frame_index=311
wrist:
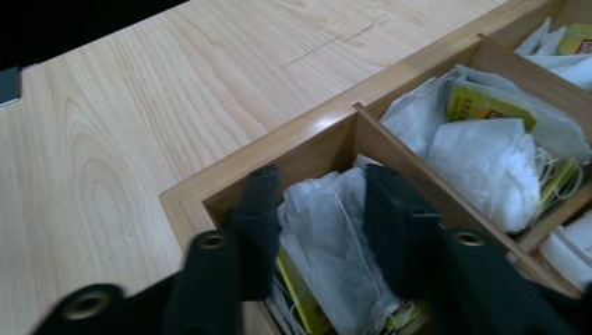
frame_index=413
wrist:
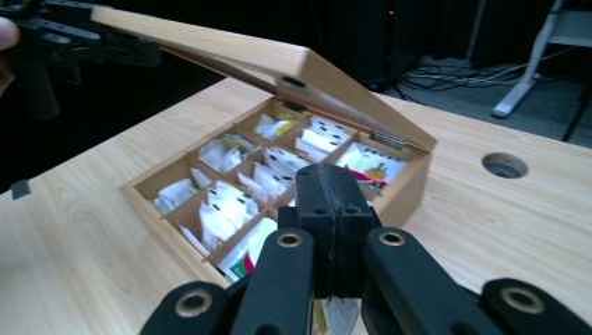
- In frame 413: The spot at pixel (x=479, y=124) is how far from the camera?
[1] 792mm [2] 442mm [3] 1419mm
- [2]
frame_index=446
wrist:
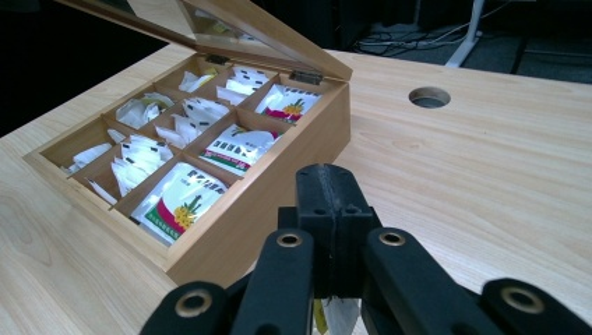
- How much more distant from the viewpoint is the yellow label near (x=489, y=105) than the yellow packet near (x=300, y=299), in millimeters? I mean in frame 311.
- 24mm
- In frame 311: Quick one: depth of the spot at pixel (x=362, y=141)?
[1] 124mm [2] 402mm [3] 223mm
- [1]
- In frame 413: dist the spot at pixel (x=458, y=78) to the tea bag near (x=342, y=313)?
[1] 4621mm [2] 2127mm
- [2]
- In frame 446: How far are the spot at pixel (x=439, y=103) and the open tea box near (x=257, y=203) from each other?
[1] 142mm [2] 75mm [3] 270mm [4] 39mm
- [3]
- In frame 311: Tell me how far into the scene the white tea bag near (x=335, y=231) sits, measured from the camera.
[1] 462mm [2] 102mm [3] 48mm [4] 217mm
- [2]
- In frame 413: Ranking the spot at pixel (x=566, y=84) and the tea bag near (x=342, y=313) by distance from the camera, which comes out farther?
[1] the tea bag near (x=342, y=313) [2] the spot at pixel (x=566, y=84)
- [2]
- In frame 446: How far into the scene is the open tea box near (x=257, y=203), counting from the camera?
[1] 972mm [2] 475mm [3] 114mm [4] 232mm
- [4]
